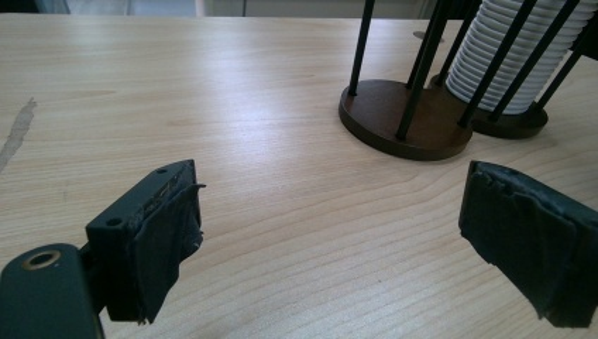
How far does the point at (33,180) lie from the point of view of this shot (metres)?
Answer: About 0.163 m.
depth from camera for the point at (347,312)
I need it in metres.
Answer: 0.131 m from the camera.
How far away from the viewer does the point at (248,276) sit (metres)?
Answer: Estimated at 0.138 m.
